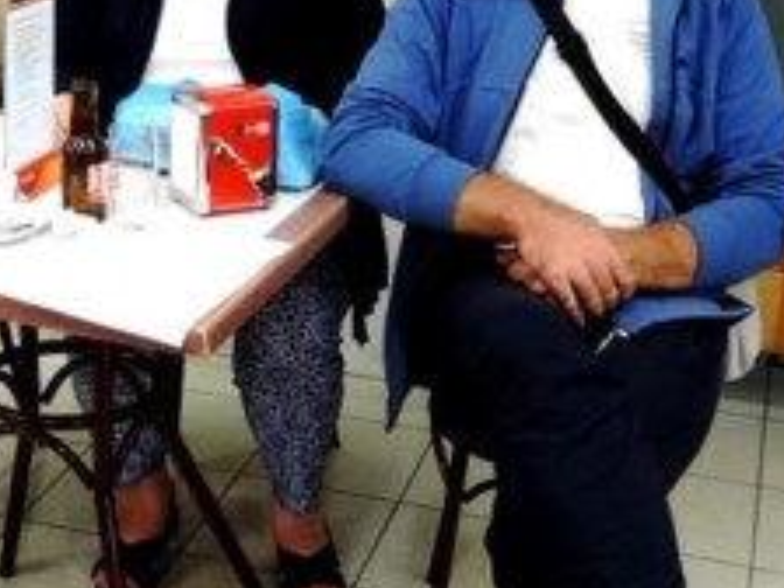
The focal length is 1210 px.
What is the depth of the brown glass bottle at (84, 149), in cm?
161.7
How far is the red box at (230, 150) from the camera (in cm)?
166.9
